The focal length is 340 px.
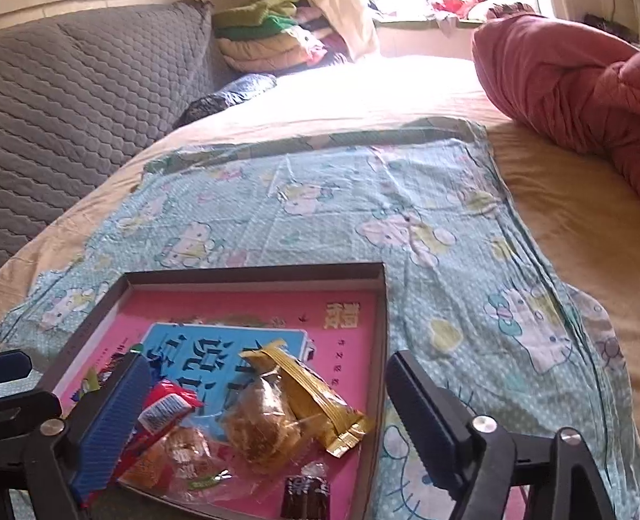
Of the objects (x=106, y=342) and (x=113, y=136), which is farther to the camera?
(x=113, y=136)

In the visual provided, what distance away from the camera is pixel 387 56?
2.23 m

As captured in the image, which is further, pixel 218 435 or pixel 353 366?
pixel 353 366

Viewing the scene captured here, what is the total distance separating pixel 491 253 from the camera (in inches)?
12.97

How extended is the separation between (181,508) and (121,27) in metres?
1.37

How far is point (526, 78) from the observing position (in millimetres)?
464

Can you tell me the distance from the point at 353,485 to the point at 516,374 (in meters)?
0.15

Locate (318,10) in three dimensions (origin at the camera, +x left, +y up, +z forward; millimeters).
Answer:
(-61, 1749, 1910)

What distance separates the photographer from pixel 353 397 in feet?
0.74

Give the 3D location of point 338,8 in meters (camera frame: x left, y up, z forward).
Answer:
(-0.202, 1.765, 1.909)

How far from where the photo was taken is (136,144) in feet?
3.02

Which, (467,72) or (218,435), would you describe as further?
(467,72)

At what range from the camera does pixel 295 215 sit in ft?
1.46

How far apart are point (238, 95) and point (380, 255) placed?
109.2 centimetres

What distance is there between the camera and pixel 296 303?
313 mm

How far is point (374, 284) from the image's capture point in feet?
1.00

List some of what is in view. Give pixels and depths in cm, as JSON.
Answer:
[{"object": "small dark candy", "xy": [307, 500], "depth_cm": 14.6}, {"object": "yellow-wrapped cake", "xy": [302, 400], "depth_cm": 20.2}]

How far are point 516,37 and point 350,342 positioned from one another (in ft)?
2.08
